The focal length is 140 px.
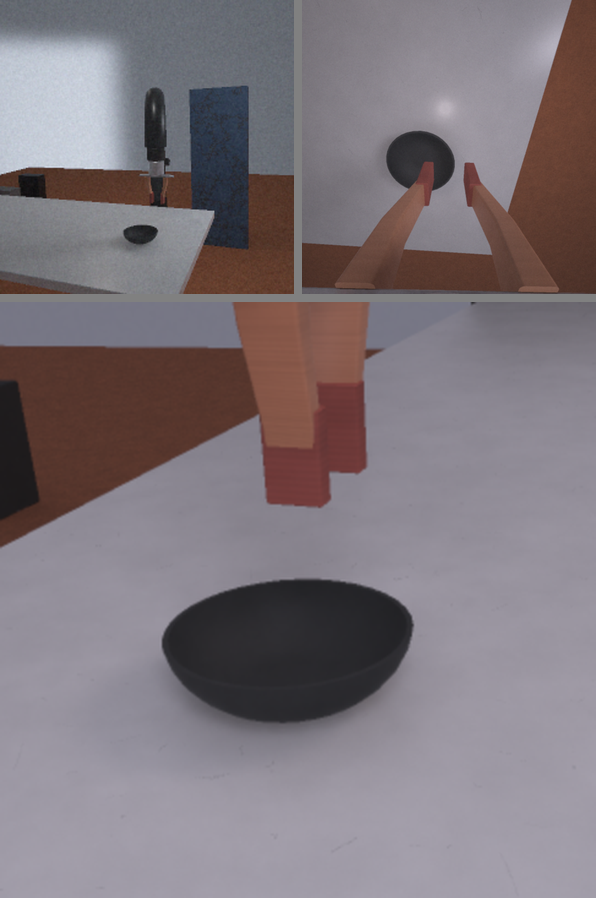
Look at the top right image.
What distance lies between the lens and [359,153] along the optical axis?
282 millimetres

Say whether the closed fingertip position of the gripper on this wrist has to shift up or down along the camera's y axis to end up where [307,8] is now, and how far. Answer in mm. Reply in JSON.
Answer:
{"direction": "up", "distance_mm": 227}

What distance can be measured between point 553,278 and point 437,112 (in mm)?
2398

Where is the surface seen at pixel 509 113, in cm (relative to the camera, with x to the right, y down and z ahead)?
(11.0, -6.1, 24.6)

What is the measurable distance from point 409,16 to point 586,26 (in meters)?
1.035

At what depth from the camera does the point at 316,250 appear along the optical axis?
1.454 m

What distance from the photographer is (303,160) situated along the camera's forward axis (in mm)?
291

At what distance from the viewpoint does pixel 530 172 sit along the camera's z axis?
1.045 m

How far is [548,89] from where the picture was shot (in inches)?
32.53

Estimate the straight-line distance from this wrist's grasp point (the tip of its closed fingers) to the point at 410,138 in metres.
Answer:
0.139

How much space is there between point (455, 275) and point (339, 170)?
196.5 centimetres

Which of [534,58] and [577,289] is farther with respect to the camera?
[577,289]

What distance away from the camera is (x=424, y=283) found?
165.7 centimetres

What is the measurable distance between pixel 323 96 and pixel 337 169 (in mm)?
152

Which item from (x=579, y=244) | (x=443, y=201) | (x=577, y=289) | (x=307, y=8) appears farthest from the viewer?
(x=577, y=289)

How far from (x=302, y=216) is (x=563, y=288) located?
2676 mm

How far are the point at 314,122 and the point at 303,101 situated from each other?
0.038 meters

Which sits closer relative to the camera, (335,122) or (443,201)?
(335,122)

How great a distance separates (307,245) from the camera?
4.692 ft

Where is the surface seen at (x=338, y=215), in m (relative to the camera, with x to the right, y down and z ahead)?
(-0.286, 0.179, 0.350)

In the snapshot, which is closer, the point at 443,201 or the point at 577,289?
the point at 443,201

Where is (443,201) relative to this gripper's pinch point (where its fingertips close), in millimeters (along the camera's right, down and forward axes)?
(-14, 106, 183)

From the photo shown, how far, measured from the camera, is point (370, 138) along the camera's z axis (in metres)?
0.269

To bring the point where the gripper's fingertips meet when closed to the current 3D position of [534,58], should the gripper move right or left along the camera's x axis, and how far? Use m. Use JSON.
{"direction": "right", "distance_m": 0.136}

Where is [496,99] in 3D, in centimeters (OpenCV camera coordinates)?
(8.3, -8.3, 23.7)

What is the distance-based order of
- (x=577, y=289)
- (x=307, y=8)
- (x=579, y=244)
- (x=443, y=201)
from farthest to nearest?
(x=577, y=289), (x=579, y=244), (x=443, y=201), (x=307, y=8)

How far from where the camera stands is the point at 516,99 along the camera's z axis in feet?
0.777
